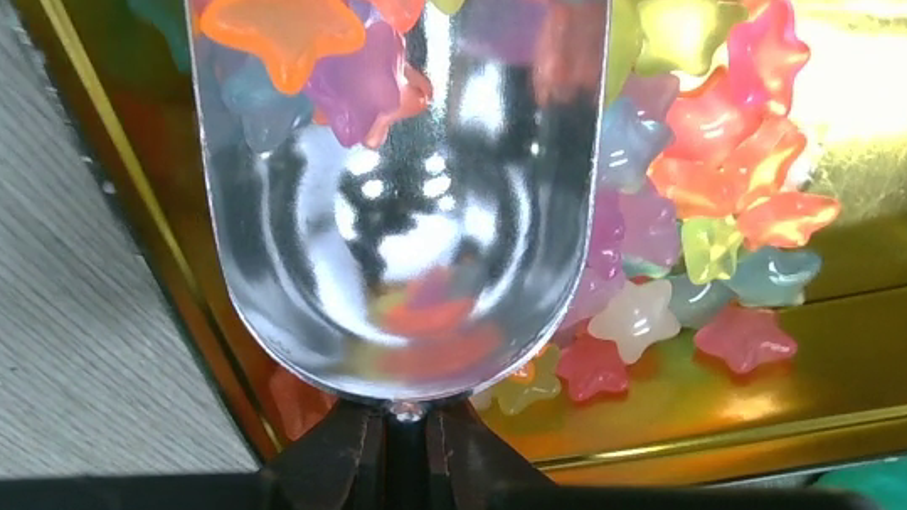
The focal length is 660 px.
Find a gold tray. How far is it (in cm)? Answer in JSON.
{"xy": [870, 293], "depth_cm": 16.9}
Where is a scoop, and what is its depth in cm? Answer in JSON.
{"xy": [404, 271], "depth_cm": 10.2}
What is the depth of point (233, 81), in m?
0.10
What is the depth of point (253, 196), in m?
0.10
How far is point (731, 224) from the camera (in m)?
0.14
